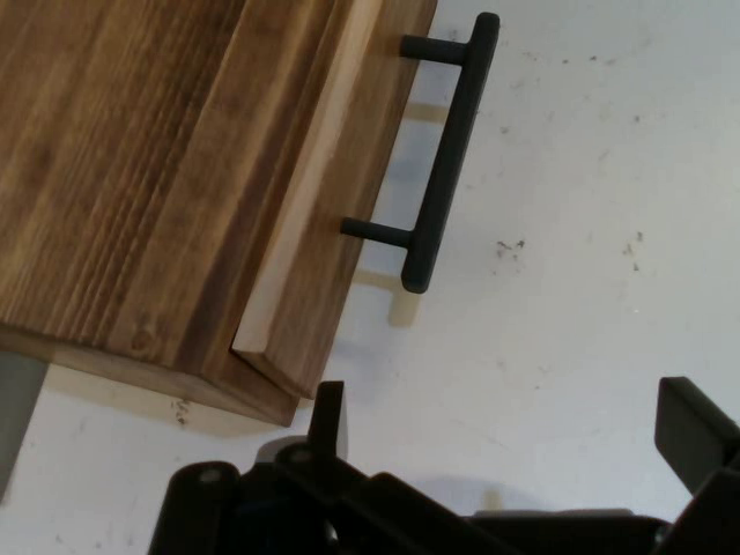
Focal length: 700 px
| line length the box near (149, 174) to the handle near (446, 156) | 16.0 cm |
| depth at the handle near (446, 156) | 39.4 cm |
| depth of the point at (510, 349) | 42.2 cm |
| nearest pick (the point at (352, 334), the point at (186, 352)) | the point at (186, 352) |
| the box near (149, 174) depth (from camera) | 34.2 cm |
| viewer distance to the point at (463, 243) | 45.3 cm |
